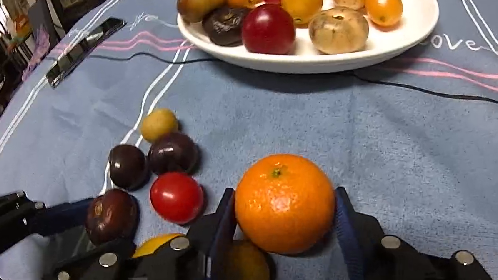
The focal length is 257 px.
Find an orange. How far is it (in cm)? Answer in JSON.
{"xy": [285, 204], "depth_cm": 9.6}
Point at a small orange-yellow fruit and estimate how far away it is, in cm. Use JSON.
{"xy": [246, 268], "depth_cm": 9.7}
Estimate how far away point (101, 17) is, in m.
0.36
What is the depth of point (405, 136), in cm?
14.3
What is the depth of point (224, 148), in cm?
15.9
